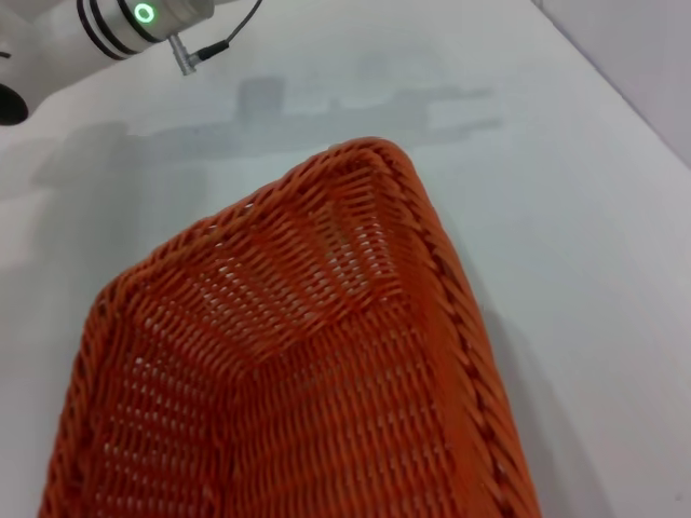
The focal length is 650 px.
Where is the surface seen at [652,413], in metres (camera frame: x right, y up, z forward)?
(0.158, -0.081, 0.348)

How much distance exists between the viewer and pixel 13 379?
0.423 metres

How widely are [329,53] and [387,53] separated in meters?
0.060

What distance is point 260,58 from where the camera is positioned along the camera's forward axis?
68.0cm

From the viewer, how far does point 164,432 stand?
1.118 ft

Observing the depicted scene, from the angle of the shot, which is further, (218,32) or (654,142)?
(218,32)

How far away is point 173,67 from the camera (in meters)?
0.692

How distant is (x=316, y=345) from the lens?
15.85 inches

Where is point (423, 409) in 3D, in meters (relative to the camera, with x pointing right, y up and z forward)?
(0.038, -0.080, 0.351)

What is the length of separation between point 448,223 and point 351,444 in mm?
187

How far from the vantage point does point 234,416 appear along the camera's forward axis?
384mm

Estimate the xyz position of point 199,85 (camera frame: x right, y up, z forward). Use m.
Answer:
(-0.154, 0.175, 0.657)

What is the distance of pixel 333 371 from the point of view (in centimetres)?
38.5

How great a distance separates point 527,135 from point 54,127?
44.3cm

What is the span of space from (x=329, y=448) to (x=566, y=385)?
0.135 metres

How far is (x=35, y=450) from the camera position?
0.383m

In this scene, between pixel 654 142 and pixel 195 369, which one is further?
pixel 654 142

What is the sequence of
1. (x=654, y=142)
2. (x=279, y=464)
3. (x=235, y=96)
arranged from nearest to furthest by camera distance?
1. (x=279, y=464)
2. (x=654, y=142)
3. (x=235, y=96)

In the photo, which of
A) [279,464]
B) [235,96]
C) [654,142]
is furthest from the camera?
[235,96]

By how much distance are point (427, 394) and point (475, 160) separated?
0.744 ft

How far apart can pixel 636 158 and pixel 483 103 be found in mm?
139

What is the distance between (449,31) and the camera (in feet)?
2.174
